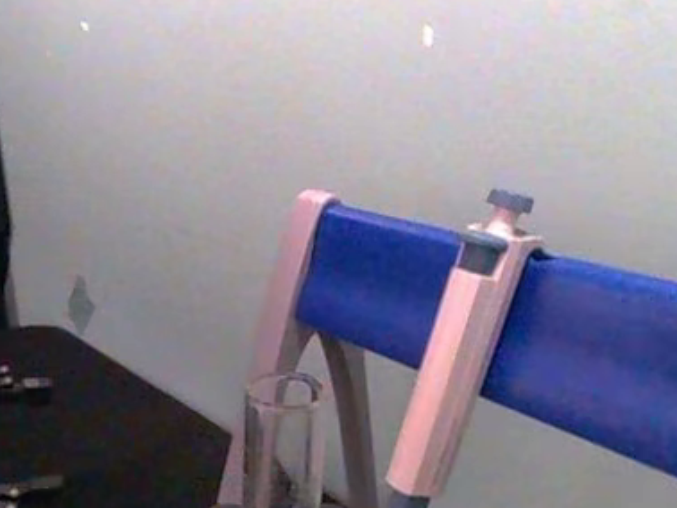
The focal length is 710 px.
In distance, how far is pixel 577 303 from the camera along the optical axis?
0.30 meters

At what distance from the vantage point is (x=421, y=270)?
35.0cm

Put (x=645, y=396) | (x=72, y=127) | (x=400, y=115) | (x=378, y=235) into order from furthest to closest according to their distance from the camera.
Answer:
(x=72, y=127), (x=400, y=115), (x=378, y=235), (x=645, y=396)

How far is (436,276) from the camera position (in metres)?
0.34

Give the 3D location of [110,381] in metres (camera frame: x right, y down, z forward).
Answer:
(-0.251, 0.141, 0.745)

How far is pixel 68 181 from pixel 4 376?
0.44 metres

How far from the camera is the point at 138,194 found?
2.355 feet

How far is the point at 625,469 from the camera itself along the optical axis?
1.374 ft

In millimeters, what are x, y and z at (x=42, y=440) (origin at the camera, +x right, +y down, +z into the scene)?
(-275, 174, 618)

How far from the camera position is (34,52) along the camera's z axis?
0.81 meters

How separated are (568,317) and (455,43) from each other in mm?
217

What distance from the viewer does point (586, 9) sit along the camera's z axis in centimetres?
39.8

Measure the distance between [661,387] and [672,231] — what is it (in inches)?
5.40

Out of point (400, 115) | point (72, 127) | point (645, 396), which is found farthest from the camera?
point (72, 127)

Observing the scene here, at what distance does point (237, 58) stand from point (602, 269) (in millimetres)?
378

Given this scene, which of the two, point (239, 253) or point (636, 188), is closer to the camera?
point (636, 188)

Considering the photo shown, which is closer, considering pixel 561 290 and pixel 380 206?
pixel 561 290

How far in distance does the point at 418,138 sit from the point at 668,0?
160mm

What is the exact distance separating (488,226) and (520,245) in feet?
0.05

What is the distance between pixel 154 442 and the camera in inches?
24.94

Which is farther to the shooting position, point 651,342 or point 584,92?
point 584,92

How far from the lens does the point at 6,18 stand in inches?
33.28

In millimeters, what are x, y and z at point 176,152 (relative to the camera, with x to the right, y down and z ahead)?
(-153, -95, 660)
